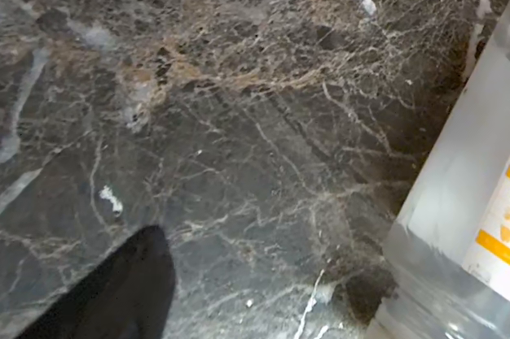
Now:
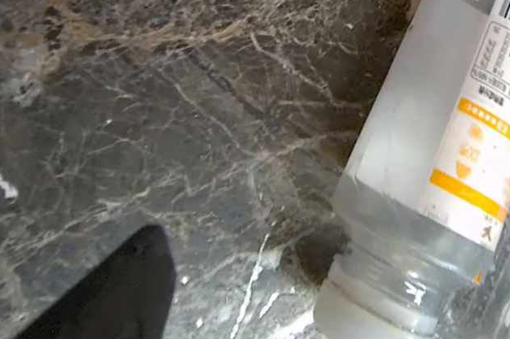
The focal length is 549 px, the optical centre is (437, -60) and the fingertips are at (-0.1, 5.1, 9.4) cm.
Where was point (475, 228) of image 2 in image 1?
out of view
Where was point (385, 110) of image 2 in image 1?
[437, 167]
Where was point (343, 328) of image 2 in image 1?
out of view
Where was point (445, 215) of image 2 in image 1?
[487, 275]
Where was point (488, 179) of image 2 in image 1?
out of view
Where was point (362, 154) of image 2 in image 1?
[414, 206]
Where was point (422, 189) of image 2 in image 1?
[468, 247]
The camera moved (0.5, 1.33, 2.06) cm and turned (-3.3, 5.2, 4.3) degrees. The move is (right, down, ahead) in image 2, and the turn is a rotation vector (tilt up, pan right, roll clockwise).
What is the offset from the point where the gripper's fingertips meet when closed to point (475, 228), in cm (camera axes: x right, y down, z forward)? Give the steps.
In image 1: out of view, so can't triangulate
Depth ≈ 17.5 cm
Right of the camera ≈ 1.2 cm
Down from the camera ≈ 8.6 cm
From the fingertips = (right, down, depth) - fingertips = (1.2, 8.6, 17.5) - (-0.1, 5.1, 9.4) = (1.3, 3.5, 8.1) cm
If I closed now, would that point be between the fingertips? no
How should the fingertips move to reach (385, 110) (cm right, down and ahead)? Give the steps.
In image 1: (437, 167)
Lens distortion: small, but non-square pixels can throw off triangulation
Depth ≈ 19.2 cm
Right of the camera ≈ -1.8 cm
Down from the camera ≈ 5.6 cm
From the fingertips = (right, down, depth) - fingertips = (-1.8, 5.6, 19.2) - (-0.1, 5.1, 9.4) = (-1.7, 0.5, 9.8) cm
If I closed now, would that point be between the fingertips? no
